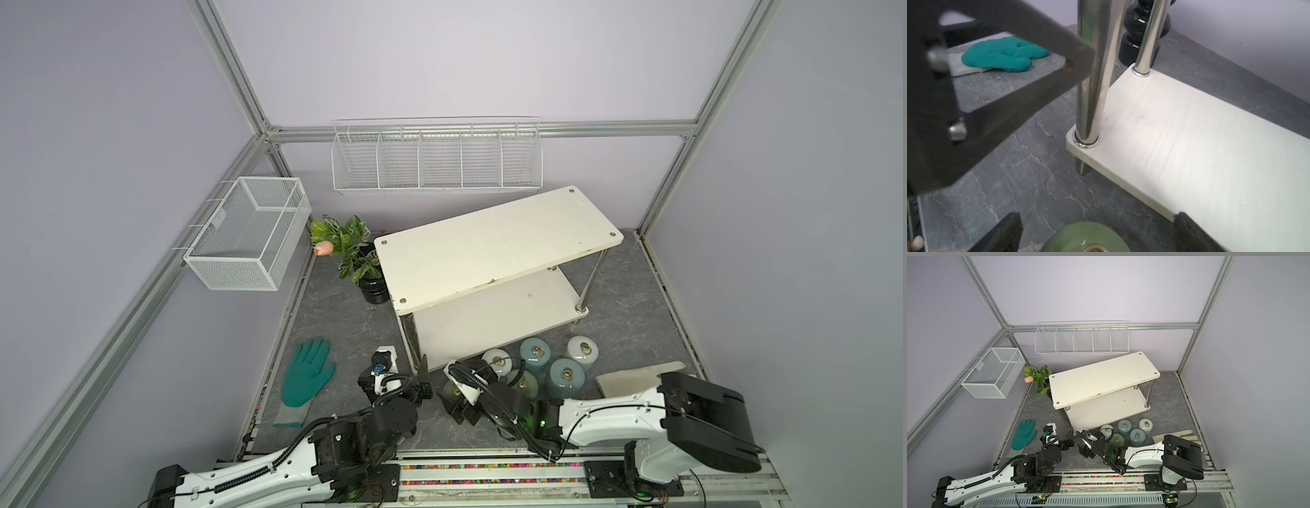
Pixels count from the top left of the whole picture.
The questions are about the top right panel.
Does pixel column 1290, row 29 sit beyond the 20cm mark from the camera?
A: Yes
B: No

A

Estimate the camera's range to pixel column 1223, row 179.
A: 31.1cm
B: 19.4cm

B

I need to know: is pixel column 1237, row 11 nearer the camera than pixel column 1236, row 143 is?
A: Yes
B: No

B

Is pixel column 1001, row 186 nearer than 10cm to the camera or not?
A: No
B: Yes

A

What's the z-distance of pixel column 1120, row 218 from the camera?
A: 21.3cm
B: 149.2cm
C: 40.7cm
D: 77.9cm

A

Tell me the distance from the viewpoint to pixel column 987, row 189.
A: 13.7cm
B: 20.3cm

B

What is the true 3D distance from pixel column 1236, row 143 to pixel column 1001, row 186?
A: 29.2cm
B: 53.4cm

A

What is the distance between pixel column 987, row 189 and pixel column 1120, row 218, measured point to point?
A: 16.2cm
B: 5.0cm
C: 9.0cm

A

